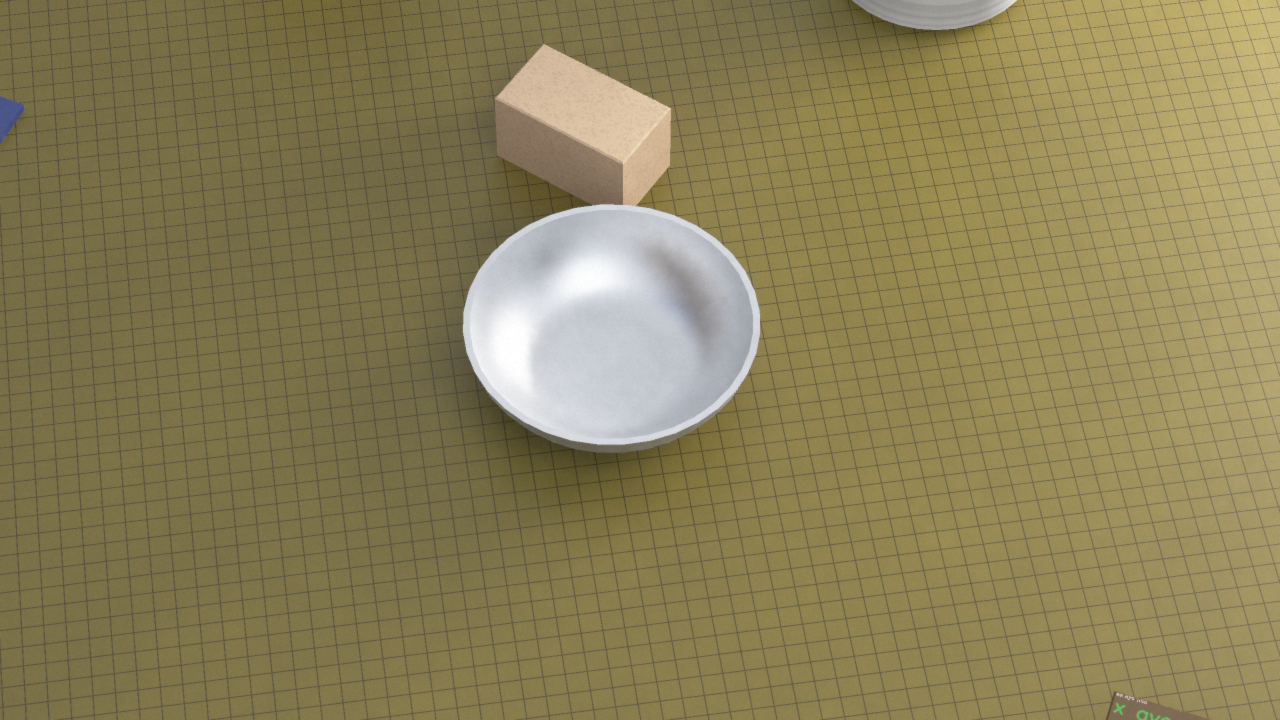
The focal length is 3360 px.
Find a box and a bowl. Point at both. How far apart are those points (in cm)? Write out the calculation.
Box: at (582, 130), depth ~ 148.0 cm
Bowl: at (611, 327), depth ~ 146.4 cm
Offset in the image plane ~ 8.8 cm
Depth offset = 148.0 - 146.4 = 1.6 cm
Distance = sqrt(offset in the image plane**2 + depth offset**2) = sqrt(8.8**2 + 1.6**2) = 8.9 cm
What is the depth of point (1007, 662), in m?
1.372
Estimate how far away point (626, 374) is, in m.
1.450
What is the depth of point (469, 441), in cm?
143.4
